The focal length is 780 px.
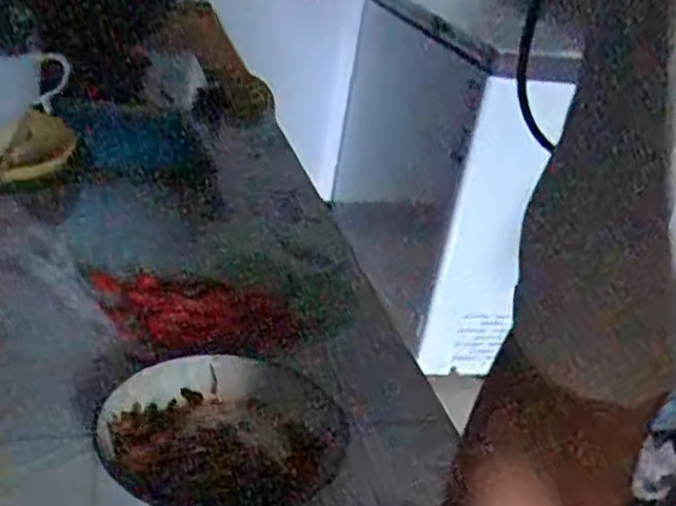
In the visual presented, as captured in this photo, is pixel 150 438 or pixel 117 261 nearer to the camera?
pixel 150 438

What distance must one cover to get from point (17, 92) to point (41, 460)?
1.268ft

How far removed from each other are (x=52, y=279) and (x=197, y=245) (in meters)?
0.130

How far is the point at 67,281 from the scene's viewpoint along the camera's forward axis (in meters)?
0.672

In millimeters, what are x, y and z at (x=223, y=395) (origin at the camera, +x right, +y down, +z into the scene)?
(-92, 114, 617)

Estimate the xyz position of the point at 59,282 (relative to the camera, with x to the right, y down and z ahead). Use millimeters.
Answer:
(-243, 26, 669)

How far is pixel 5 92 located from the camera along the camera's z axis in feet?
2.415

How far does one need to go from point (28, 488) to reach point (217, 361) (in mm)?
178

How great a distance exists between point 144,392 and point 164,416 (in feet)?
0.082

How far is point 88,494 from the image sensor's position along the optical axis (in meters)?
0.510

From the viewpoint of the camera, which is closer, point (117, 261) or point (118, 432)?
point (118, 432)

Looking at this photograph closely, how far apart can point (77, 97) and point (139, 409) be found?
0.387 m

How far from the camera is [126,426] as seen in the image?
55.7 centimetres

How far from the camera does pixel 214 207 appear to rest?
683mm

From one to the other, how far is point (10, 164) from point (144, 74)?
0.182 meters

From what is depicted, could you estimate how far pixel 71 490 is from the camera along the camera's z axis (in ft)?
1.680

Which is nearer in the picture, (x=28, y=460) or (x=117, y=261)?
(x=28, y=460)

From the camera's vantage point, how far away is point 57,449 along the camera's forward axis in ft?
1.777

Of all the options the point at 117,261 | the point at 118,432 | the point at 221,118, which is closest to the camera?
the point at 118,432

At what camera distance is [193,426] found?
0.584 metres

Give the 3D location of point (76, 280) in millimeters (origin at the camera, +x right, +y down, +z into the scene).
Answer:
(-231, 24, 678)

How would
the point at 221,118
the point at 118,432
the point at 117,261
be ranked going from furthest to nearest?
the point at 117,261, the point at 221,118, the point at 118,432

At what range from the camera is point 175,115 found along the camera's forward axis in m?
0.653
